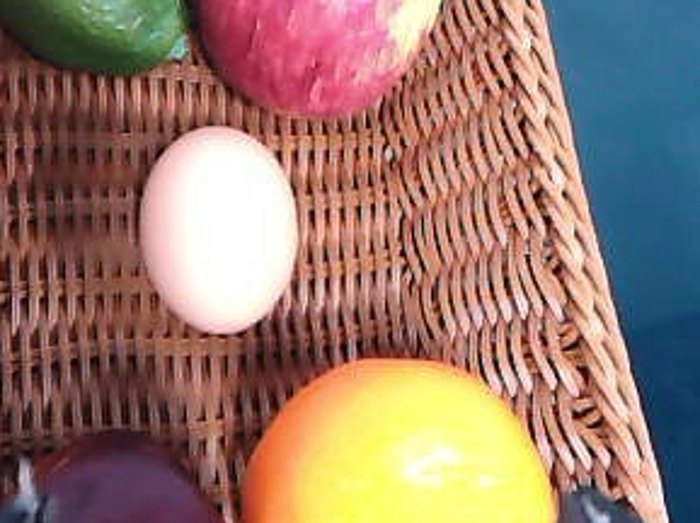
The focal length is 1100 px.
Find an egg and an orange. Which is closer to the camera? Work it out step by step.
Egg: pixel (219, 207), depth ~ 29.3 cm
Orange: pixel (396, 485), depth ~ 25.8 cm
Comparison: 25.8 < 29.3
Closer to the camera: orange
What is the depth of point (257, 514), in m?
0.269
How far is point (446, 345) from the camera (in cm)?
33.3
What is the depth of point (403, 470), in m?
0.259
